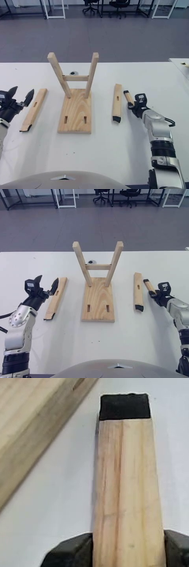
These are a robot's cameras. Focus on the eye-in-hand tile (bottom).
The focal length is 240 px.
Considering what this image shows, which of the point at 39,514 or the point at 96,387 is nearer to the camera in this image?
the point at 39,514

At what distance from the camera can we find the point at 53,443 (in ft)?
0.469

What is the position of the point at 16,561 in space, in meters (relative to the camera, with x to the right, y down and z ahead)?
(-0.033, 0.038, 0.104)

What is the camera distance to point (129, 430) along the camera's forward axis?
123mm

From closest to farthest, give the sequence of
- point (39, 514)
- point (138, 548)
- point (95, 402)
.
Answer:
point (138, 548) → point (39, 514) → point (95, 402)

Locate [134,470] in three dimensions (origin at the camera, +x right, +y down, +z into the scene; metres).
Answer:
(0.018, -0.001, 0.108)

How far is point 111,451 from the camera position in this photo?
0.116 m

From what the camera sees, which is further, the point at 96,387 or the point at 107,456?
the point at 96,387

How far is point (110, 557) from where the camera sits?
8.5 cm

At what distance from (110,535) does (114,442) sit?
1.90 inches

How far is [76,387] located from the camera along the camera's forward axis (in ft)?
0.485

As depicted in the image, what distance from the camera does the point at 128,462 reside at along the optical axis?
111mm

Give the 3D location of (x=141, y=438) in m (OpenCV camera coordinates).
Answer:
(0.023, -0.016, 0.119)

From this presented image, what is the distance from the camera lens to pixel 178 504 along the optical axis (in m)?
0.111

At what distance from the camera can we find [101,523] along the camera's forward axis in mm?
95

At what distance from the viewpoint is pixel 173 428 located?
140 millimetres

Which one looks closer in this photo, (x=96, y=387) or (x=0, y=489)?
(x=0, y=489)

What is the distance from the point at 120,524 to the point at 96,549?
13 mm

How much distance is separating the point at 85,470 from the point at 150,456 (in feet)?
0.120

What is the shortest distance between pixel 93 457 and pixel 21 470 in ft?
0.121

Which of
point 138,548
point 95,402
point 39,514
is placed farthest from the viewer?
point 95,402

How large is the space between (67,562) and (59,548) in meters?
0.011

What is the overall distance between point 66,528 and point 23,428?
0.157ft
